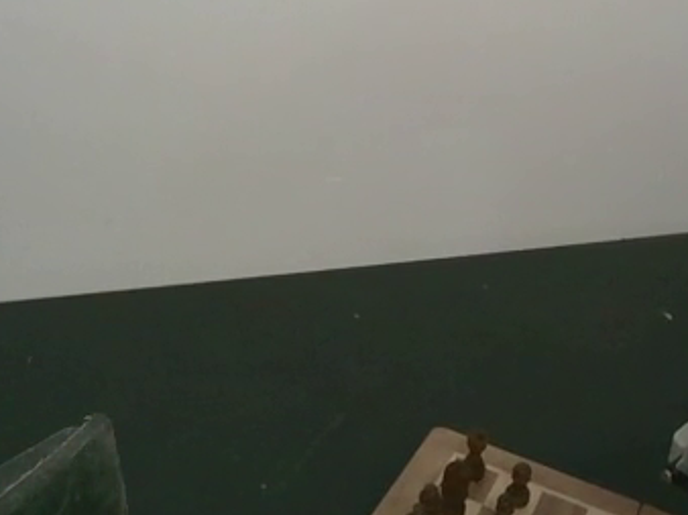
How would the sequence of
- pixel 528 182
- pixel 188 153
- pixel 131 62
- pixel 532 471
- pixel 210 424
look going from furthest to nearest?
pixel 528 182, pixel 188 153, pixel 131 62, pixel 210 424, pixel 532 471

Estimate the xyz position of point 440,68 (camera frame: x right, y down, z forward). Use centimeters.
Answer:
(9.3, -18.0, 74.6)

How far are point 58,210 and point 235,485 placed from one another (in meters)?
0.31

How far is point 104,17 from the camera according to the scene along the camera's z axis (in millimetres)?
642

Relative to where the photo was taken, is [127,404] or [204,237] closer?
[127,404]

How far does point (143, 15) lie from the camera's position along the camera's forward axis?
25.56 inches

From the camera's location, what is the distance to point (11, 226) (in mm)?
710

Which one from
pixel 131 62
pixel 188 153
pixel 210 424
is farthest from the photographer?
pixel 188 153

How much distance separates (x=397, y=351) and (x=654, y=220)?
0.43 m

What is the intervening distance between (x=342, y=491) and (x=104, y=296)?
303mm

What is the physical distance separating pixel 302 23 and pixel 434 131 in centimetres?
17.4

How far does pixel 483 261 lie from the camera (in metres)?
0.81

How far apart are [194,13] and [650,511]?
50.6 cm

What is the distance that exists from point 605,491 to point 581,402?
121 millimetres

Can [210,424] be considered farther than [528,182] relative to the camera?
No

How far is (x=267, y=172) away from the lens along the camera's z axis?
0.75 meters

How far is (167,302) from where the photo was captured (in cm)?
71.9

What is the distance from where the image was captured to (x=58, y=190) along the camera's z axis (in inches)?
27.75

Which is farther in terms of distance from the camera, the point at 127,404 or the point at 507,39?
the point at 507,39

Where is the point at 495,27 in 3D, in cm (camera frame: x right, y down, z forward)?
(14.5, -22.0, 74.1)

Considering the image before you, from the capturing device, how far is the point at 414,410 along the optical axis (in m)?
0.61

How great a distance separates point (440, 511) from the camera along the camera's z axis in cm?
48.4

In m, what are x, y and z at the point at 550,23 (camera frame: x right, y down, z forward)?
(0.203, -0.230, 0.755)
